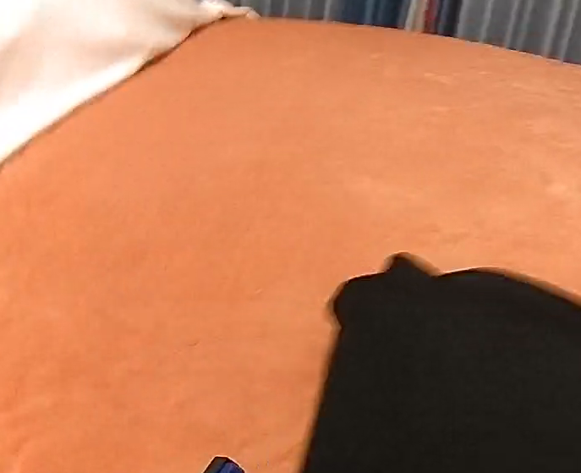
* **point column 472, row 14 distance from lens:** 179.2 cm
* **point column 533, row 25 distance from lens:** 174.4 cm
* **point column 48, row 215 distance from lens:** 48.5 cm
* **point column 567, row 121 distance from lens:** 83.1 cm
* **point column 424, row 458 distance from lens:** 24.2 cm
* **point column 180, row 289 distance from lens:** 38.0 cm
